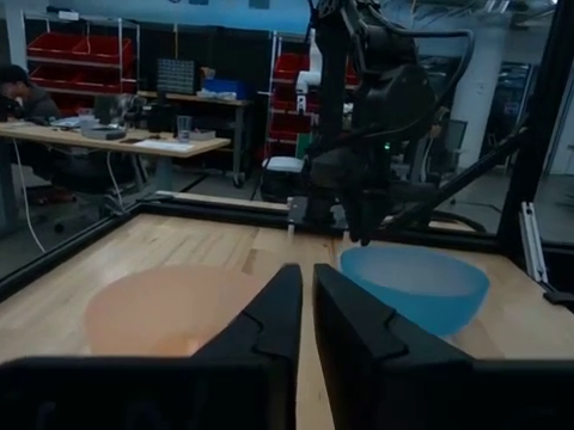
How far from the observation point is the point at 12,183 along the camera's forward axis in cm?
299.1

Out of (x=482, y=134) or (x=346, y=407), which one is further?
(x=482, y=134)

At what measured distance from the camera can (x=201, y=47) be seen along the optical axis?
192.75 inches

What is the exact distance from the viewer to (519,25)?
16.019ft

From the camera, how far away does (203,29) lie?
15.954 ft

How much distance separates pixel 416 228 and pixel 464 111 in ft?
16.127

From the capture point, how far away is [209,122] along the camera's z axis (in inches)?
190.17

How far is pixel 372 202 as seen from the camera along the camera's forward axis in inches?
19.85

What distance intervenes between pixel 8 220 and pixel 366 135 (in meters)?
3.474

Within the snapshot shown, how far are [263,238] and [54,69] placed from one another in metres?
5.110

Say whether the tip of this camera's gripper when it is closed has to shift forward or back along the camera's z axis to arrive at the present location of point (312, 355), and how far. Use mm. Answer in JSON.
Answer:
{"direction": "forward", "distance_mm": 288}

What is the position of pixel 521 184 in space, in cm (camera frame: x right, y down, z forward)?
(44.1, -5.7, 73.3)

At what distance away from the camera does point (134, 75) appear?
4866 millimetres

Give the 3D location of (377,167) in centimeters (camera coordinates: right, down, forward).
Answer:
(11.1, -5.8, 47.9)

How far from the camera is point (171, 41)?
4.875 metres

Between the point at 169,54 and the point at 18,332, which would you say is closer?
the point at 18,332

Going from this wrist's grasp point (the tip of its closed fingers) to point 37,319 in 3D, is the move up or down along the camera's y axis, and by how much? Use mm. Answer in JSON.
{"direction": "down", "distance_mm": 100}

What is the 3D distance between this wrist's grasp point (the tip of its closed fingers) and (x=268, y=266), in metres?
0.518

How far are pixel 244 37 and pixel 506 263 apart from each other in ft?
15.931

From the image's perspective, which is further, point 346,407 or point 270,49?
point 270,49

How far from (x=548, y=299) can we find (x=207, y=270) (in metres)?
0.524

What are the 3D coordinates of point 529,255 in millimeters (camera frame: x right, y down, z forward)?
(434, 72, 699)

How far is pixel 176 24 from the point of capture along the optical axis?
4.849 meters

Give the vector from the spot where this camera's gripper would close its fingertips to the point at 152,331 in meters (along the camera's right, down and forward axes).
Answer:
(-0.145, 0.099, 0.281)

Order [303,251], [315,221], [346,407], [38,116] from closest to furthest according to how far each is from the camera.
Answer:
[346,407] → [303,251] → [315,221] → [38,116]

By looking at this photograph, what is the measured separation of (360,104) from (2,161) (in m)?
3.337

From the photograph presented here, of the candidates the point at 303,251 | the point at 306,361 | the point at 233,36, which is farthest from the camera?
the point at 233,36
